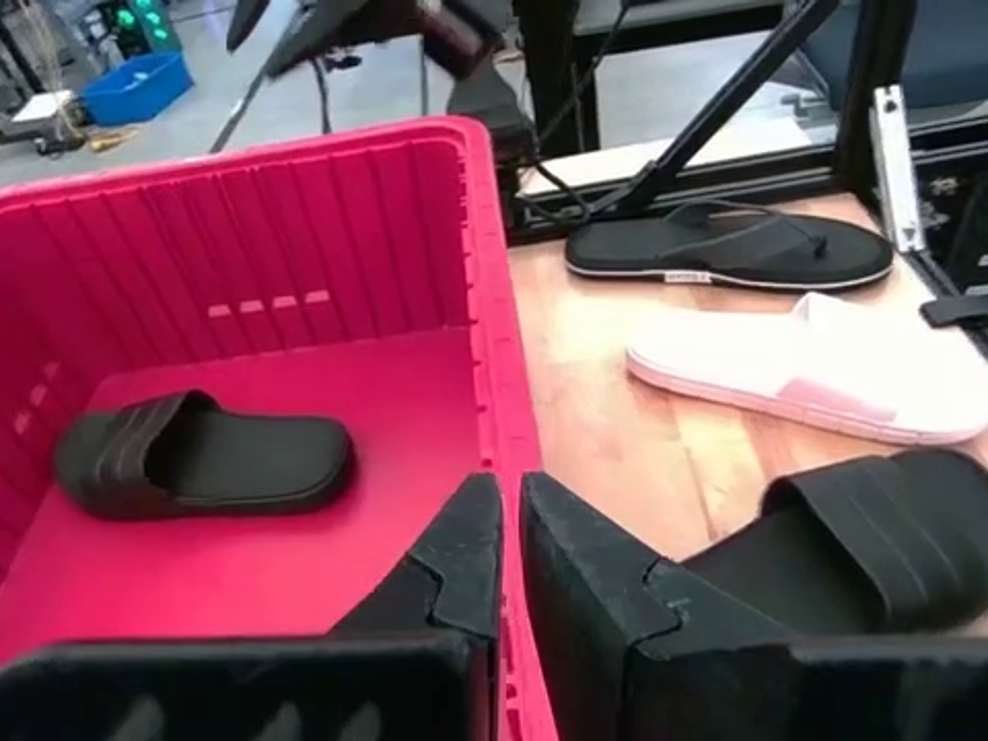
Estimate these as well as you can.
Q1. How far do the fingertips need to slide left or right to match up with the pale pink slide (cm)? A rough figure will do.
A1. right by 27 cm

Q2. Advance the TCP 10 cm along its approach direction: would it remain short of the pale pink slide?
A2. yes

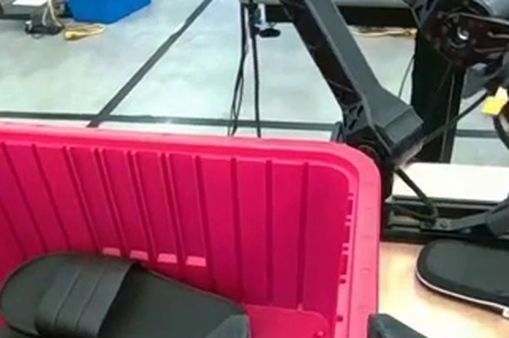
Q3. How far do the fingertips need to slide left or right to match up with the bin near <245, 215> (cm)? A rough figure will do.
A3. left by 3 cm

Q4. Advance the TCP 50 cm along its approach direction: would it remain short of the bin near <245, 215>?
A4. no

